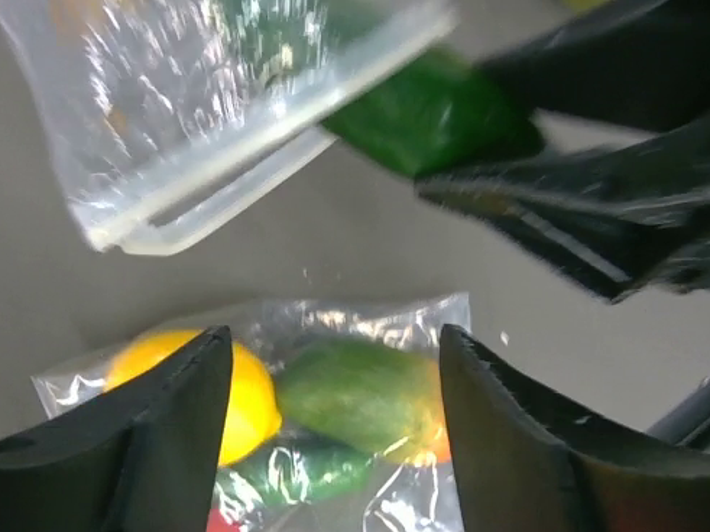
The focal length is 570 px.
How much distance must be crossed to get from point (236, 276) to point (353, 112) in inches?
6.96

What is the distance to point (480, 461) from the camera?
10.3cm

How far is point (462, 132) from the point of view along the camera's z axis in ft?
0.613

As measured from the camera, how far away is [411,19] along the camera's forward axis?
0.556ft

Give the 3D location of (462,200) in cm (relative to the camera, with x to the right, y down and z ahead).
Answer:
(3.6, -2.3, 19.5)

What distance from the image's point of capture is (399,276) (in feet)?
1.186

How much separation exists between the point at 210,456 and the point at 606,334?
13.98 inches

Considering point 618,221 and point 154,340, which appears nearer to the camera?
point 618,221

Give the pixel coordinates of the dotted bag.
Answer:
(223, 77)

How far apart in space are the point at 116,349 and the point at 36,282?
5.8cm

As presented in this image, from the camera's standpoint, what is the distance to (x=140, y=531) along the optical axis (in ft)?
0.261

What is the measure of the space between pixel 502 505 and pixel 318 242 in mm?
266

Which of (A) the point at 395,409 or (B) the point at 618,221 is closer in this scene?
(B) the point at 618,221

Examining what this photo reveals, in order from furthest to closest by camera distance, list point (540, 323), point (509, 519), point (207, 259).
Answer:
1. point (540, 323)
2. point (207, 259)
3. point (509, 519)

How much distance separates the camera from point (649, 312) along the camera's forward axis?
420 mm

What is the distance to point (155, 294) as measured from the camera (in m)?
0.317

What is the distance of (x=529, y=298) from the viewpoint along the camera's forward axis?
0.389m

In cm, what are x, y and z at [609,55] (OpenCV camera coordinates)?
(7.9, -6.5, 17.8)
